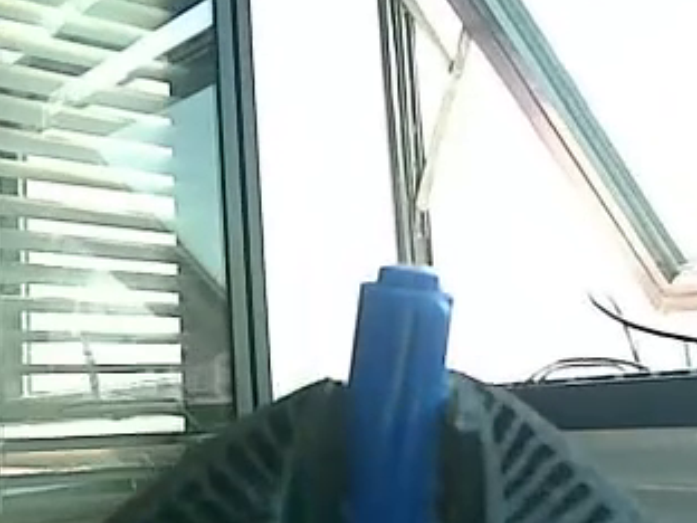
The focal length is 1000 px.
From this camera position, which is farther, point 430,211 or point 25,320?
point 430,211

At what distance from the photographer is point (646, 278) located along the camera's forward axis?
1.020 m

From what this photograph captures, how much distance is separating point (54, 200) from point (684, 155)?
0.566 m

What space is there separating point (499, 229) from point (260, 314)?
0.282 m

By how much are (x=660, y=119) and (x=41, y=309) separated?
569mm

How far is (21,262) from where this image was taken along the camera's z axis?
0.695m

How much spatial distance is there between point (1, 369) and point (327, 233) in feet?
0.835

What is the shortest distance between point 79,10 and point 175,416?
0.300 metres

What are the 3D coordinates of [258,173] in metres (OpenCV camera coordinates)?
(-0.067, -0.066, 0.756)

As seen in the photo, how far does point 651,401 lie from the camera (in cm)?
46.2

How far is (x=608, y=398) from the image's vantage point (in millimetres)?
479

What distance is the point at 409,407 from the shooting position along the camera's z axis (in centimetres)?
12.3

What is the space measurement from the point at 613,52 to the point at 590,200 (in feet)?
0.522

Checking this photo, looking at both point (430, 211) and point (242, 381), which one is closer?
point (242, 381)

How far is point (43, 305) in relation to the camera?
0.701 m

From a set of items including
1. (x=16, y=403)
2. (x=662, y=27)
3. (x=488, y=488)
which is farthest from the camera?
(x=662, y=27)

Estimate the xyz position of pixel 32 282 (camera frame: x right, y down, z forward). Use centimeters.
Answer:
(-20.9, 1.3, 69.8)

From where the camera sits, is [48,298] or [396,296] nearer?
[396,296]

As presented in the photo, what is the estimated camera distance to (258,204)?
753 mm

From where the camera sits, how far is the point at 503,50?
93.3 cm

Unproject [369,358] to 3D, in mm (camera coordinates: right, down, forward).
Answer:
(3, 12, 125)

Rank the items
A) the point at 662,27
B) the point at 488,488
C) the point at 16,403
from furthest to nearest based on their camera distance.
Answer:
the point at 662,27
the point at 16,403
the point at 488,488

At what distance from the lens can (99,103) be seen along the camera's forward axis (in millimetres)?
741
